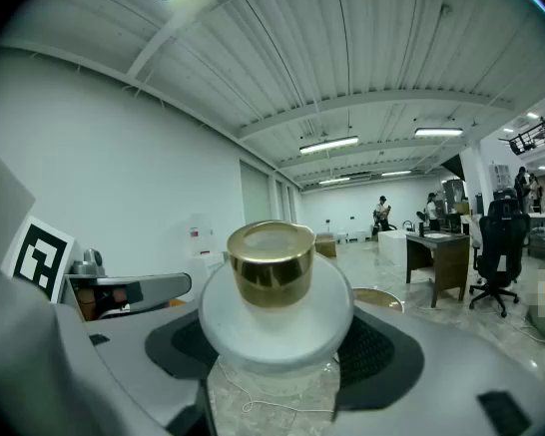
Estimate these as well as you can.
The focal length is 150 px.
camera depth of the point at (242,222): 2.71 meters.
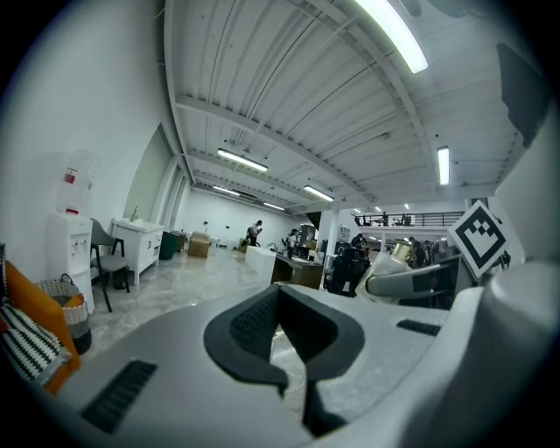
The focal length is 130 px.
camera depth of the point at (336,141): 2.07 meters.
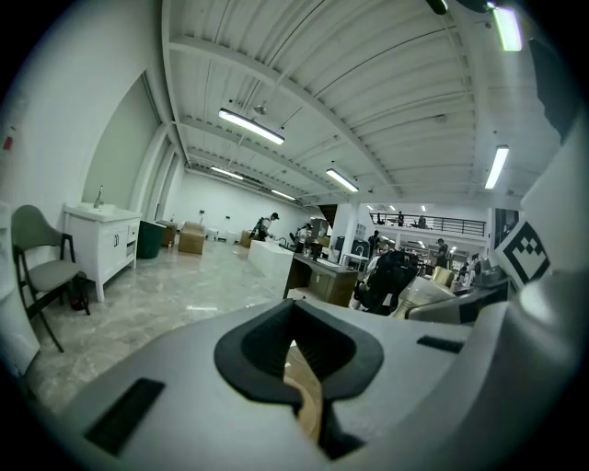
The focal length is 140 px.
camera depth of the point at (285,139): 2.58 meters.
